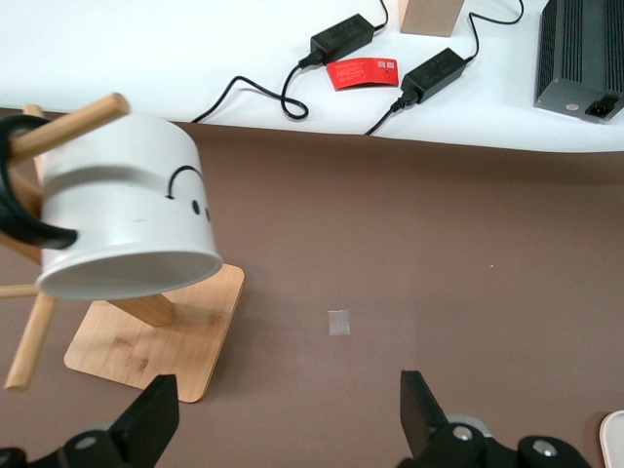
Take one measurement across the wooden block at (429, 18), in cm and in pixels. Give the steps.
Physical size ≈ 9.6 cm
Edge pixels: (400, 18), (456, 18)
Size in pixels = 456 - 400 = 56 px
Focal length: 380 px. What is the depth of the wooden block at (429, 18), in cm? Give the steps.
Depth = focal length × physical size / size in pixels = 380 × 9.6 / 56 = 65.1 cm
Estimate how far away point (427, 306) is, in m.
0.47
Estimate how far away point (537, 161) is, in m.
0.57
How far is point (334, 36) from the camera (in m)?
0.63
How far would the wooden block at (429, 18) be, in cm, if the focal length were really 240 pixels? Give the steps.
Depth = focal length × physical size / size in pixels = 240 × 9.6 / 56 = 41.1 cm
